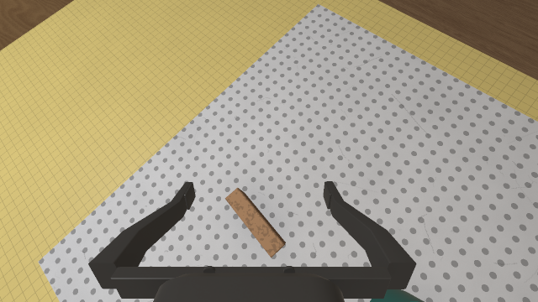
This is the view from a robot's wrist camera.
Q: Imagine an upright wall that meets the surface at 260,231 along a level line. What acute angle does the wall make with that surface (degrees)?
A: 90
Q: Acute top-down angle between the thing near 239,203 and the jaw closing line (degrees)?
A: 49
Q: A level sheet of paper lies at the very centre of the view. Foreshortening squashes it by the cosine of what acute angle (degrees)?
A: 20
